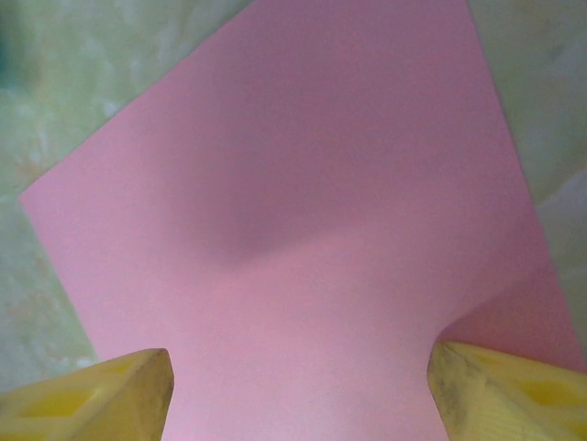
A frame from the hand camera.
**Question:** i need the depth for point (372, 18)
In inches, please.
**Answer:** 3.0

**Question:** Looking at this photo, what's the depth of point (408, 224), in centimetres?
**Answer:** 8.4

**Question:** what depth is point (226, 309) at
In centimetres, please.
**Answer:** 12.3

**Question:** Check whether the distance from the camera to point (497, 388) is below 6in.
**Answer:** Yes.

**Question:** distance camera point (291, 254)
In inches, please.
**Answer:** 4.1

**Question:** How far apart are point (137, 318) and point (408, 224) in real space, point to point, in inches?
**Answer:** 4.8

